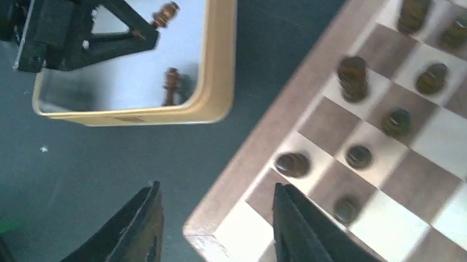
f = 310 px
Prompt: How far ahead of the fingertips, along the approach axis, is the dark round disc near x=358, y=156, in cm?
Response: 6.9 centimetres.

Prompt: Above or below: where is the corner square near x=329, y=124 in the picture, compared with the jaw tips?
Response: Above.

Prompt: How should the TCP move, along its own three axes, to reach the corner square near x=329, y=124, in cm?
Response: 7.6 centimetres to the right, then 3.8 centimetres down, then 10.8 centimetres forward.

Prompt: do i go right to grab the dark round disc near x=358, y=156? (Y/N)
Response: Y.

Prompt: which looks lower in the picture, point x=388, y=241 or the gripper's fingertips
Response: Point x=388, y=241.

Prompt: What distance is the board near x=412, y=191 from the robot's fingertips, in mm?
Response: 143 millimetres.

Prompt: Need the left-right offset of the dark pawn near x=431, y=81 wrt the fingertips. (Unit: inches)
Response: 4.7 inches to the right.

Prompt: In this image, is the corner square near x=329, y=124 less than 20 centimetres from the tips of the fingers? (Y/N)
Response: Y.

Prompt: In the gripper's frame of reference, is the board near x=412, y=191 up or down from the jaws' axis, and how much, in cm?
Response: 5.7 centimetres down.

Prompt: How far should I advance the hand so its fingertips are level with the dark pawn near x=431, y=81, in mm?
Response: 88 millimetres.

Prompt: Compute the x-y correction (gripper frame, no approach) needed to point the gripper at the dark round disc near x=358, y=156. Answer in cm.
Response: 7.9 centimetres to the right, then 3.5 centimetres down.

